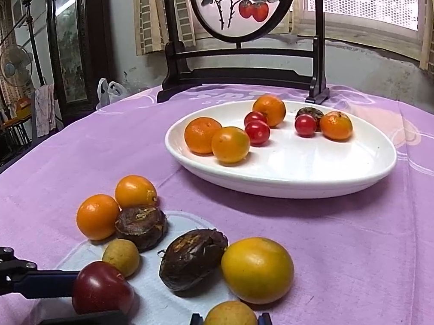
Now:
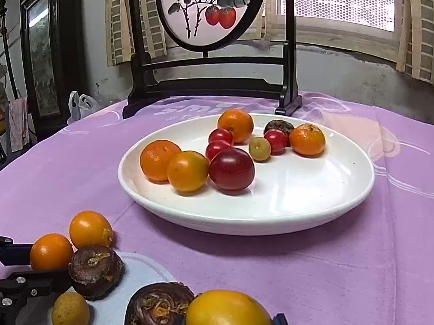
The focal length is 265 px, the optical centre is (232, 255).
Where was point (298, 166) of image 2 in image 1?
[328, 147]
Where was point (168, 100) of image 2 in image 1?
[201, 87]
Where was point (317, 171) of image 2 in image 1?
[345, 151]
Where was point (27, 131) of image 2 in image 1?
[53, 117]
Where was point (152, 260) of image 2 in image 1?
[197, 217]
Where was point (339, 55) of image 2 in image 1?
[364, 52]
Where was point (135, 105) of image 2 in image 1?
[169, 91]
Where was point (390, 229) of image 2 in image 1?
[410, 204]
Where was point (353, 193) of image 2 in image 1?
[378, 168]
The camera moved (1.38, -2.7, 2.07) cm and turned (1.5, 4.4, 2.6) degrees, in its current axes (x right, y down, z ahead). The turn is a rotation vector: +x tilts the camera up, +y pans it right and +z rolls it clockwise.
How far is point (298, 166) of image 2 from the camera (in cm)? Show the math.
In image 1: (328, 147)
Lens distortion: too large to triangulate
Estimated depth ≈ 26.9 cm
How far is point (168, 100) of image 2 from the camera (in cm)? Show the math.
In image 1: (201, 87)
Lens distortion: too large to triangulate
Estimated depth ≈ 52.4 cm
